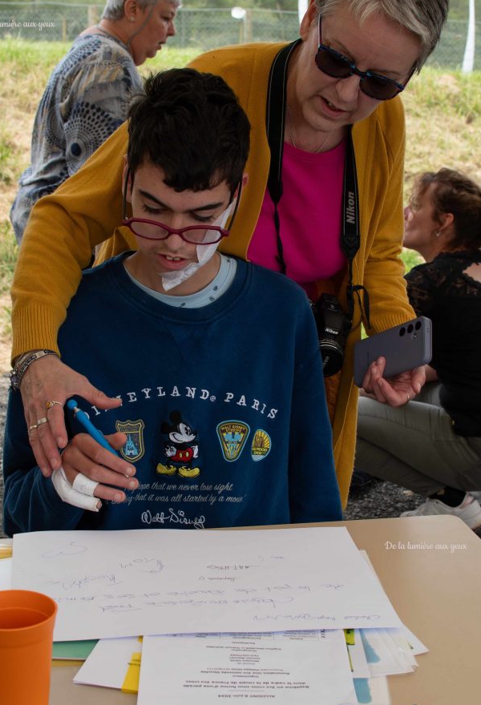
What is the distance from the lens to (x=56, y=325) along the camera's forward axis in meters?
1.49

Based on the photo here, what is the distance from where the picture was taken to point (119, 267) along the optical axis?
1652 mm

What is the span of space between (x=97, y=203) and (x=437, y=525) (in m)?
0.88

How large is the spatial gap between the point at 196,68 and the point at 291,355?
0.64 m

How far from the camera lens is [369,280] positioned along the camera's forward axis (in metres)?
2.03

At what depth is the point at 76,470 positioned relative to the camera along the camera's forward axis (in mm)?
1251

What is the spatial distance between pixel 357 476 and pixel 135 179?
8.43ft

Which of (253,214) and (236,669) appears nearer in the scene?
(236,669)

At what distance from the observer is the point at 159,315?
1.60m

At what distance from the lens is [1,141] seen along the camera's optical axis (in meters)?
7.92

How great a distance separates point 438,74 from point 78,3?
3.75 m

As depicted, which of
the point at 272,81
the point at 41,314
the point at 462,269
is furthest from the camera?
the point at 462,269

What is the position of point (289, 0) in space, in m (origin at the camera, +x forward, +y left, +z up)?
(7.78, -0.45, 3.27)

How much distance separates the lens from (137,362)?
5.16 feet

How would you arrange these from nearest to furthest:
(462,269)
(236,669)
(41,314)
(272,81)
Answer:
(236,669), (41,314), (272,81), (462,269)

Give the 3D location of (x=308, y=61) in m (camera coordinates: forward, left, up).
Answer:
(1.68, -0.14, 0.58)

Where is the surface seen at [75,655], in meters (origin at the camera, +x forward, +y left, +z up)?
(1.08, 0.21, -0.38)

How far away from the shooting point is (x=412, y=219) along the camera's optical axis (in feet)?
11.5

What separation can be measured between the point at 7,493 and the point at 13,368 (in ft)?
0.74

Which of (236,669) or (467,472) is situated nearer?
(236,669)

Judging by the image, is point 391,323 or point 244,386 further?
point 391,323

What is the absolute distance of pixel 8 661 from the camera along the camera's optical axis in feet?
2.89

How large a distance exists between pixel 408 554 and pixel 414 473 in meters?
2.18
